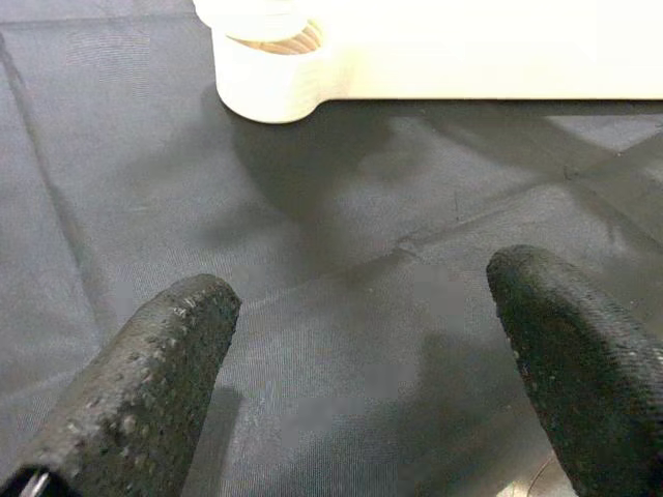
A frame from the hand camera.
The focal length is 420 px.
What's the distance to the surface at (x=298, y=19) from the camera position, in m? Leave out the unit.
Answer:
0.203
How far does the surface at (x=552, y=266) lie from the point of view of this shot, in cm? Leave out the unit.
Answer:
8.4
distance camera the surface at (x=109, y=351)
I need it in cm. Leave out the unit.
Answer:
6.7
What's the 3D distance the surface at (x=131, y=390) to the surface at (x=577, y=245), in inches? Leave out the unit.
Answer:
9.2
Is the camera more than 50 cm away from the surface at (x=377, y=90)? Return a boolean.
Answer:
False
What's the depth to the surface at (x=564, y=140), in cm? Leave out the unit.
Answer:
28.6
